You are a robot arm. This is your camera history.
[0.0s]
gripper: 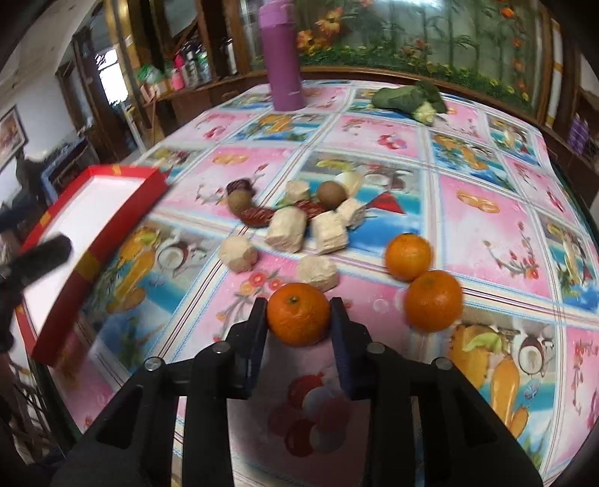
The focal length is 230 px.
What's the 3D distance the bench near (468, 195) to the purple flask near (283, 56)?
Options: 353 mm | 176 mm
353 mm
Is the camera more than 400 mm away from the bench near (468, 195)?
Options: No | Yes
No
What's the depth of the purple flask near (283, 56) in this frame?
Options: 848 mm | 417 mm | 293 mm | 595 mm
293 mm
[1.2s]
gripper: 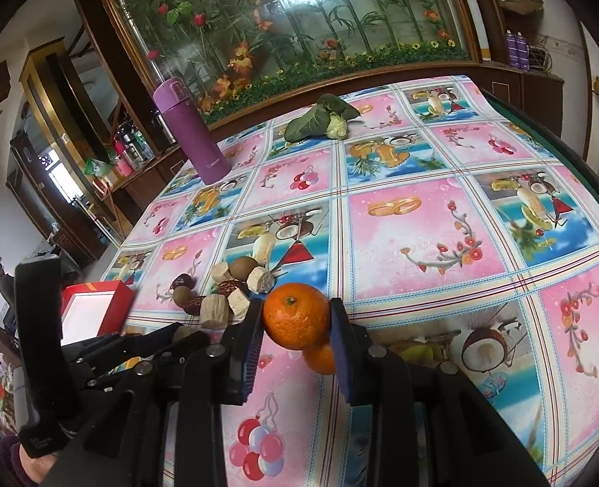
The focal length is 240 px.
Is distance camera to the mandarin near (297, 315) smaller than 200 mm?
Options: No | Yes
Yes
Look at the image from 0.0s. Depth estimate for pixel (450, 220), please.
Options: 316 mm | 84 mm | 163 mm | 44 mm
163 mm
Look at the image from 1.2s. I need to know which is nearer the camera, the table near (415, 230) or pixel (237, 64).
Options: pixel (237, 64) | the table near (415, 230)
the table near (415, 230)
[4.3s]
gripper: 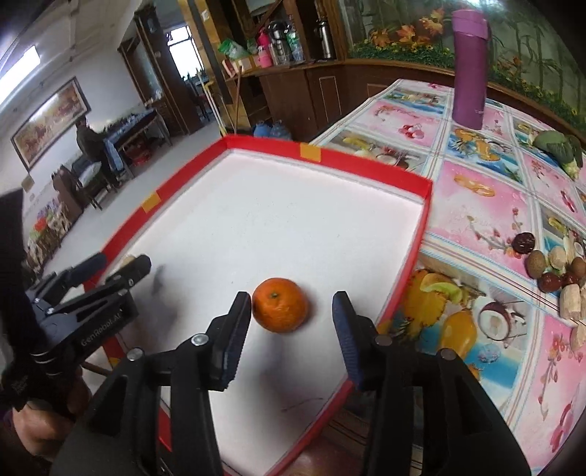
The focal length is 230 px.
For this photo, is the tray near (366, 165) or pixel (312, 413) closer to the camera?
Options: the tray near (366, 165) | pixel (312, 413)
pixel (312, 413)
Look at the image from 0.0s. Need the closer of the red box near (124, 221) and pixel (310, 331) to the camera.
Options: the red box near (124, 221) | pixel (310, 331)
pixel (310, 331)
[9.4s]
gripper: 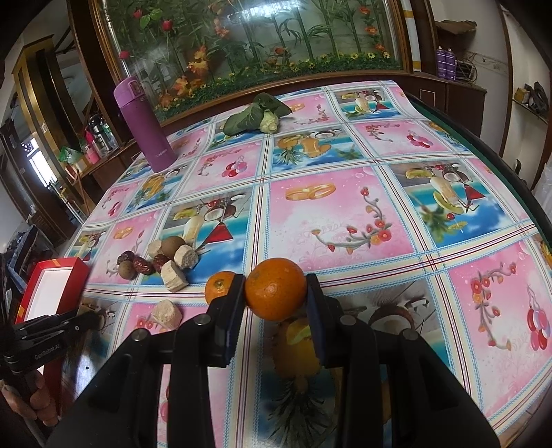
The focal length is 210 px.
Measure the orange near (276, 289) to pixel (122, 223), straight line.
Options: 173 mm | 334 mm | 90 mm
334 mm
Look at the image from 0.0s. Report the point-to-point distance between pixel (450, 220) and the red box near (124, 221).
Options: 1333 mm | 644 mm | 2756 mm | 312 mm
312 mm
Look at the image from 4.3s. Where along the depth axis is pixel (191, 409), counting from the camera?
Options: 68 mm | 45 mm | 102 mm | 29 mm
45 mm
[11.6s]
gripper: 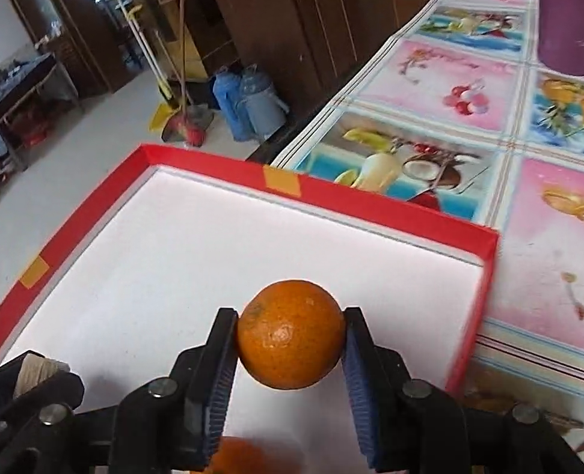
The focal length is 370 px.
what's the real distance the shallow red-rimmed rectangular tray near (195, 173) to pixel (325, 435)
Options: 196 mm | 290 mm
196 mm
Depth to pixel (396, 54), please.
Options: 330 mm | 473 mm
330 mm
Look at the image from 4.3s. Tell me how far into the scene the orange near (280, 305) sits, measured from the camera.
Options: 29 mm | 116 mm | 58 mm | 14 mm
116 mm
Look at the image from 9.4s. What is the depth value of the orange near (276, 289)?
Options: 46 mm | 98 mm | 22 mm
98 mm
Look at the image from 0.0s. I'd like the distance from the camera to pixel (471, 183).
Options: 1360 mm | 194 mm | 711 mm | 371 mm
194 mm
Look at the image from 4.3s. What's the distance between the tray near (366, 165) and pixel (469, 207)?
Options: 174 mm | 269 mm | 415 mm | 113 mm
113 mm
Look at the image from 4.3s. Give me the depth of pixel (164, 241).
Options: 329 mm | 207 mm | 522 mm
207 mm
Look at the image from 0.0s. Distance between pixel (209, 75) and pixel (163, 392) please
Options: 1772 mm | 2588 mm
1772 mm
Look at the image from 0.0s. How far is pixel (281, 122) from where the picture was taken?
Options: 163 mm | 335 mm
335 mm
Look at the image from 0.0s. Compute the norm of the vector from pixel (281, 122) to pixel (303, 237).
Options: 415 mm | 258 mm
258 mm
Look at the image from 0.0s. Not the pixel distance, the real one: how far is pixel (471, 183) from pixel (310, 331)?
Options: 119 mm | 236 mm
236 mm
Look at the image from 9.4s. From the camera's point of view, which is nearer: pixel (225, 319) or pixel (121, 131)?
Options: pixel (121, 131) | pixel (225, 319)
pixel (225, 319)
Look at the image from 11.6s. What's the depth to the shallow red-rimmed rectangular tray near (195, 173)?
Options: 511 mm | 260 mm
260 mm
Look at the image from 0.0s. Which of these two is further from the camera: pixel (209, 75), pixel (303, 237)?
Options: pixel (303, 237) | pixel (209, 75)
pixel (209, 75)
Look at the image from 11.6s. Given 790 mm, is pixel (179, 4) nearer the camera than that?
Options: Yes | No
No
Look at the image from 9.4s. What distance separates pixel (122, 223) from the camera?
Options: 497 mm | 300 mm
300 mm
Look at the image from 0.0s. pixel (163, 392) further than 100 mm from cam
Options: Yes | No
No
